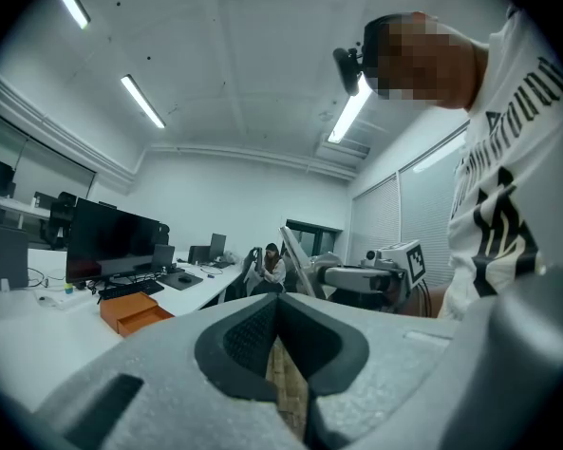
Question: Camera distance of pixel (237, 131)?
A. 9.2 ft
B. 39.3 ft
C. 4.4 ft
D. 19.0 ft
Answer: A. 9.2 ft

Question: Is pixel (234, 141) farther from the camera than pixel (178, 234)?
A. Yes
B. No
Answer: A. Yes

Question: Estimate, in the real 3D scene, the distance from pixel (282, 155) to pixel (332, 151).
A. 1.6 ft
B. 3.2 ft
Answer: B. 3.2 ft

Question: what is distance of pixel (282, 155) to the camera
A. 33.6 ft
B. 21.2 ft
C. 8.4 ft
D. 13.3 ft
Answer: C. 8.4 ft

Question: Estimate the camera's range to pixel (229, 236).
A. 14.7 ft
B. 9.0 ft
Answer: B. 9.0 ft

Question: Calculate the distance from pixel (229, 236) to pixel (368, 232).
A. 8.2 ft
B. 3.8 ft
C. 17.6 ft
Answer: A. 8.2 ft

